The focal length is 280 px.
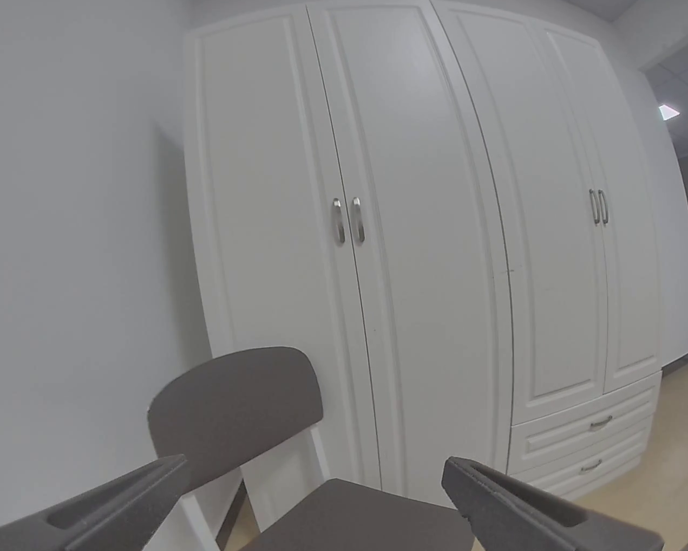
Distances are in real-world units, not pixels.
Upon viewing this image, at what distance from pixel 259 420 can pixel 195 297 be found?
724 mm

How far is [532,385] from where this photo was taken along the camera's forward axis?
68.9 centimetres

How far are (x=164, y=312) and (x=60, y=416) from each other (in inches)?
19.37

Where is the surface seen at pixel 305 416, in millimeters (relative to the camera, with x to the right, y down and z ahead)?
(-82, 309, 566)

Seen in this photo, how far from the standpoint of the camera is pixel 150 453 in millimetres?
536

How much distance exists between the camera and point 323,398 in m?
0.66

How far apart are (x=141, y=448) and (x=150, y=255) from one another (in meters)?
0.58

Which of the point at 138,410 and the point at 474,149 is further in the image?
the point at 474,149

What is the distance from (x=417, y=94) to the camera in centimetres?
70.5

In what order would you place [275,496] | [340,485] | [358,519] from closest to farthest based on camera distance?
[358,519] < [340,485] < [275,496]

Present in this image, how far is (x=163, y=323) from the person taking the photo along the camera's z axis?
77.6cm

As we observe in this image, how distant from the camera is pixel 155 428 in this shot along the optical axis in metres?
0.33

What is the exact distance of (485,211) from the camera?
0.70 m

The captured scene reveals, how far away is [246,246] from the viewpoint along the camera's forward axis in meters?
0.67

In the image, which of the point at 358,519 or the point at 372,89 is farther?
the point at 372,89

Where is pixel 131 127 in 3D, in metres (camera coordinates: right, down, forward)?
(-0.678, -0.526, 0.738)

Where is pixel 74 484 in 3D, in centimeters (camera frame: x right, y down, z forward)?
(-51.3, 37.7, 28.8)

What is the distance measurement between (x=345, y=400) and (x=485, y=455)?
1.531 ft

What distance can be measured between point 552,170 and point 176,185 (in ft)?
4.31

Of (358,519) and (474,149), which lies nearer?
(358,519)

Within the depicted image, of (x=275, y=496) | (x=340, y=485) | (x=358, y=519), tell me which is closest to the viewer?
(x=358, y=519)

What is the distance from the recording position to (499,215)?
0.70 meters

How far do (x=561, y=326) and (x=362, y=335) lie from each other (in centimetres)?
58.9
